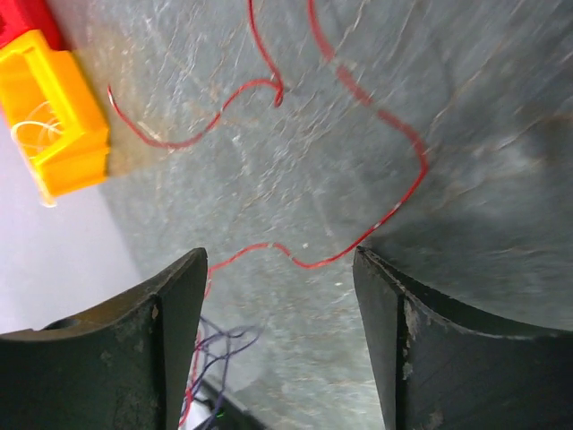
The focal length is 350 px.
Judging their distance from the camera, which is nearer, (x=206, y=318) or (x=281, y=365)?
(x=281, y=365)

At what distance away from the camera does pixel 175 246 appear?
1.201ft

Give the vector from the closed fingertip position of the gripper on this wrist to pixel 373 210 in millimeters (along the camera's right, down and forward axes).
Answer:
(37, -20, -13)

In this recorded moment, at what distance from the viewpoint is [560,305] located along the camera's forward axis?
0.318ft

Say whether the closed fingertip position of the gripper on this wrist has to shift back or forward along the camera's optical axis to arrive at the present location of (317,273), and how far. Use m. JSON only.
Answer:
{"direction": "forward", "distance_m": 0.033}

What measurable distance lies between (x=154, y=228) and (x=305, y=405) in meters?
0.250

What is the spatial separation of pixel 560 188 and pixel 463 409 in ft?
0.195

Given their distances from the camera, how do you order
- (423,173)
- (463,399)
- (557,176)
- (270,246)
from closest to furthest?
(463,399)
(557,176)
(423,173)
(270,246)

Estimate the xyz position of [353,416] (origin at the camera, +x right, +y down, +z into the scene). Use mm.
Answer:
(42, 124, 214)

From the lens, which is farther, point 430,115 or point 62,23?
point 62,23

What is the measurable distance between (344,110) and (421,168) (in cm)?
3.5

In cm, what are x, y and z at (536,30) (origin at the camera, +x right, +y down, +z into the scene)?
(5.7, -4.1, 7.8)

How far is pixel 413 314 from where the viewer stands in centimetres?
8.4

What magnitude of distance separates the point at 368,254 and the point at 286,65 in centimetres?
8.2

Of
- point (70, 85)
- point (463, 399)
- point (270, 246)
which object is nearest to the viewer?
point (463, 399)

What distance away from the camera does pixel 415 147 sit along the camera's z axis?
4.40 inches

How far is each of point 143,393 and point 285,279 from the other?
13.5 centimetres

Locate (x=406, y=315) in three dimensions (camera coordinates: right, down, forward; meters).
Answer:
(0.031, 0.026, 0.089)

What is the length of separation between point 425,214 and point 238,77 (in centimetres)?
10.8

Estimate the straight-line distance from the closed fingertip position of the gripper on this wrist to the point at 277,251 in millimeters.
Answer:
57

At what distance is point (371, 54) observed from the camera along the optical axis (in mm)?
111

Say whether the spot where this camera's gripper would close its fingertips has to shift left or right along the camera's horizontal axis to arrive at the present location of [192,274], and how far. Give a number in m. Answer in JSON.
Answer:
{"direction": "left", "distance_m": 0.031}

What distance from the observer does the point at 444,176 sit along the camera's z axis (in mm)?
108

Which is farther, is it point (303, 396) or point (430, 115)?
point (303, 396)

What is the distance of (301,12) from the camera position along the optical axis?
12.5cm

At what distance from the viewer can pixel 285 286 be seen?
21.5 centimetres

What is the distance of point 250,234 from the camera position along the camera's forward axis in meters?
0.224
